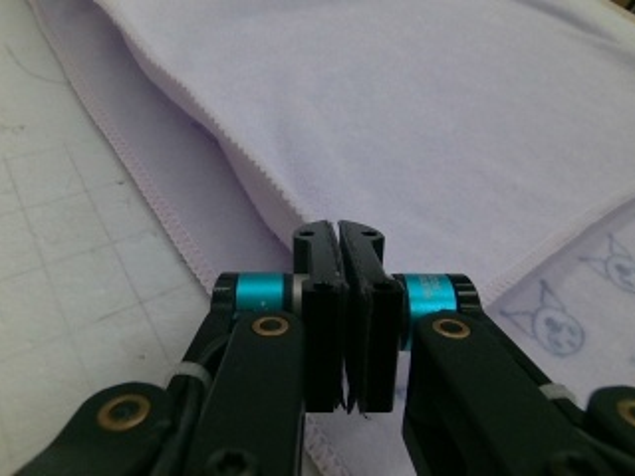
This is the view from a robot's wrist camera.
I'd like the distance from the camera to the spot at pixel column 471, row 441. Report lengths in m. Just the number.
0.055

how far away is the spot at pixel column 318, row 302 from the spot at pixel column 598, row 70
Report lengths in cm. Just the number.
31.5

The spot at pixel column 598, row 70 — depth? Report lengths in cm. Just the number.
29.9

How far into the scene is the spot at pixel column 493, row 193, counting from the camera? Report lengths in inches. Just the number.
7.6

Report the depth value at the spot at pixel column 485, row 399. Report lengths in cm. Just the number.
5.8

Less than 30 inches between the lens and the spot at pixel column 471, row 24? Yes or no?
yes

